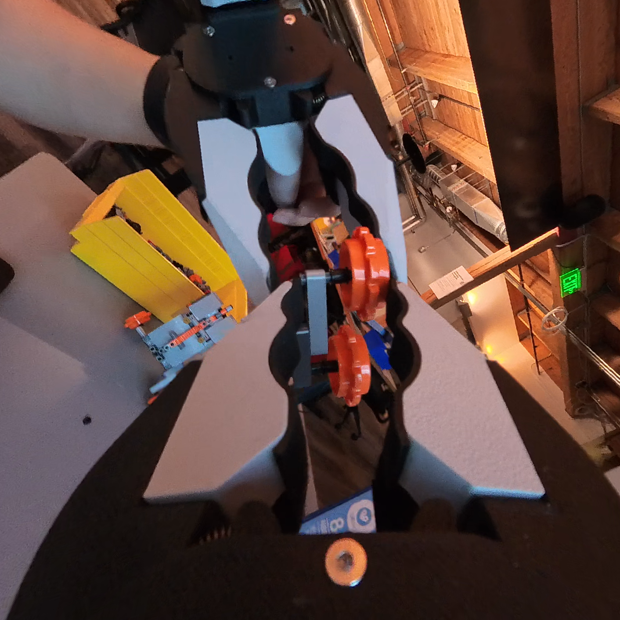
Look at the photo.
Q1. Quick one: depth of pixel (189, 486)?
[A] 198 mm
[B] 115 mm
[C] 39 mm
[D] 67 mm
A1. [D] 67 mm

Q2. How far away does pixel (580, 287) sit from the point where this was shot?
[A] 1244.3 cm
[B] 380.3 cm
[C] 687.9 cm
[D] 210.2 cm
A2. [B] 380.3 cm

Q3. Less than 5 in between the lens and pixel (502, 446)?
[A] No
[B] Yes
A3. [B] Yes

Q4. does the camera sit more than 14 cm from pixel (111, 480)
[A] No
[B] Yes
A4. [A] No

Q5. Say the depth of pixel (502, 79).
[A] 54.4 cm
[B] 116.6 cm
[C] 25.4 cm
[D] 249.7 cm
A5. [D] 249.7 cm

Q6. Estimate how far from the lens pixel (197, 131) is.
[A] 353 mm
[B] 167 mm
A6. [B] 167 mm

